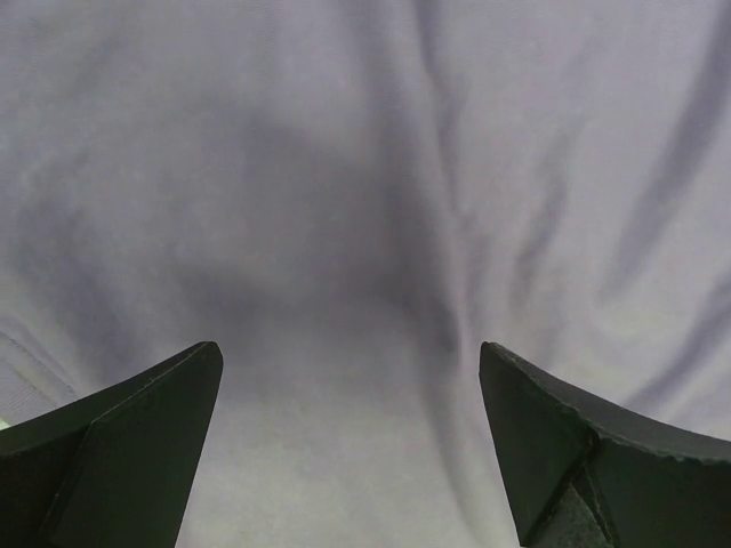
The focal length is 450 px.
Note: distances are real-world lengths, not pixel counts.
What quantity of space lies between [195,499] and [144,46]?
17.4 cm

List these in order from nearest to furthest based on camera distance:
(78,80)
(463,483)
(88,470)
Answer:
1. (88,470)
2. (78,80)
3. (463,483)

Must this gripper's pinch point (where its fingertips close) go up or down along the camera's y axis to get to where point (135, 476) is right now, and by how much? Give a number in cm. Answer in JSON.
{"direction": "down", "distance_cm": 1.8}

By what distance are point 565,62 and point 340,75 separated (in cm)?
7.5

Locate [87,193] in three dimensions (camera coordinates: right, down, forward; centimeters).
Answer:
(-8.9, -2.6, 13.8)

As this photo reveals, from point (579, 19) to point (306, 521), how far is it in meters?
0.227

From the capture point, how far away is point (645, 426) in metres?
0.080

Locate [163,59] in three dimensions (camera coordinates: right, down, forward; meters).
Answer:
(-0.061, -0.063, 0.128)

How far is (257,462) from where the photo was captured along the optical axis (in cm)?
18.7

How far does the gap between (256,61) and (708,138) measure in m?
0.164

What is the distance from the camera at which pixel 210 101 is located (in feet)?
0.439

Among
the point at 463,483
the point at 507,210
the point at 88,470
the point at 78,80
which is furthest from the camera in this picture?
the point at 463,483

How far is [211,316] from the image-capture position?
0.524 ft

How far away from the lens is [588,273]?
0.583 feet

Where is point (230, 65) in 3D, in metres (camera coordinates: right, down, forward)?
(-0.042, -0.063, 0.131)

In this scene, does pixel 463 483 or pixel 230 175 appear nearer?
pixel 230 175

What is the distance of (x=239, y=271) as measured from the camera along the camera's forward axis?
155 mm

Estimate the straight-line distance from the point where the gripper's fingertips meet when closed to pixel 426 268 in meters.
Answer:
0.043

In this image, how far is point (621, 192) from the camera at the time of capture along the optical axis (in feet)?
0.548

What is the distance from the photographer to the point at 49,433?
7.6cm

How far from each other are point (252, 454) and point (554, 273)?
14.4 centimetres

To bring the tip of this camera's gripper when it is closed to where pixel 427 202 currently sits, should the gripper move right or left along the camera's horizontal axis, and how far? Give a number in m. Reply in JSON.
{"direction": "right", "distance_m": 0.027}

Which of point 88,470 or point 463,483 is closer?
point 88,470

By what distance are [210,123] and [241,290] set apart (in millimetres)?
56

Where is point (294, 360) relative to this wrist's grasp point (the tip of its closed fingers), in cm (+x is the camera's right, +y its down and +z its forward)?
(-2.2, 0.7, 2.3)

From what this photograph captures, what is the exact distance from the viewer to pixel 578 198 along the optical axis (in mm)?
165

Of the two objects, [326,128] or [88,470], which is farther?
[326,128]
